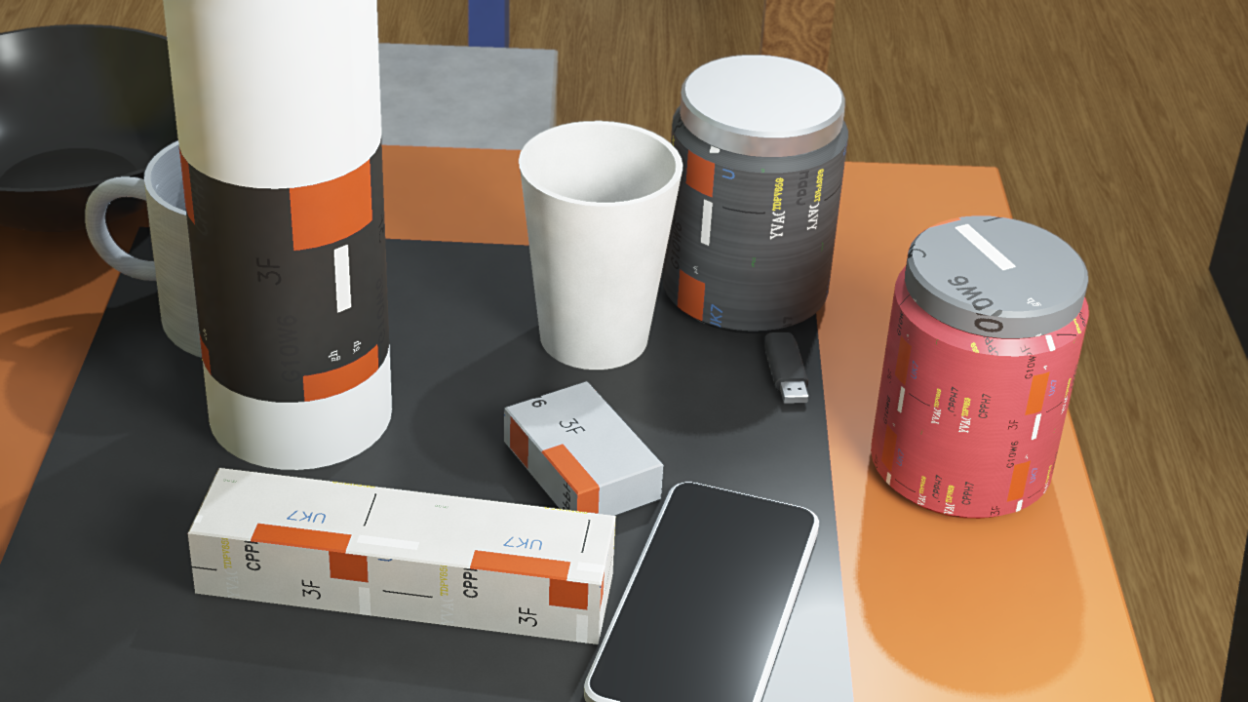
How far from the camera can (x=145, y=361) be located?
38.39 inches

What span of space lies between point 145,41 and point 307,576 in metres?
0.439

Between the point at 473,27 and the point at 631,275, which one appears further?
the point at 473,27

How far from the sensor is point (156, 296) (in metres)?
1.020

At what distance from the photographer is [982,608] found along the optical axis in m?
0.860

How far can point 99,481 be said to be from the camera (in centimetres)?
90.0

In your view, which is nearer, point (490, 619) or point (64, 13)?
point (490, 619)

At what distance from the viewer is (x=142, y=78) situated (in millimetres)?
1139

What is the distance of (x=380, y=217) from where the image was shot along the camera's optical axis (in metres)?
0.873

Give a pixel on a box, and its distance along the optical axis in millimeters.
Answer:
(582, 452), 897 millimeters

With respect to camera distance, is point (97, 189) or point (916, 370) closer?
point (916, 370)

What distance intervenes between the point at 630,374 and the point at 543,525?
16.5cm

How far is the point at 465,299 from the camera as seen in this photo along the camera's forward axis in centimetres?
102.9

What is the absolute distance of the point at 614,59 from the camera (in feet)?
10.431

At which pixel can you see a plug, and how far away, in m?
(786, 367), 0.978 m

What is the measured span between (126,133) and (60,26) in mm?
74

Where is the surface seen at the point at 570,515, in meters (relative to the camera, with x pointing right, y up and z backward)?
(-0.023, -0.071, -0.840)

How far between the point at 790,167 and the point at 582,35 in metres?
2.337

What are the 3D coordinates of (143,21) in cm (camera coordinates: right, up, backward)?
(-79.6, 54.5, -321.8)
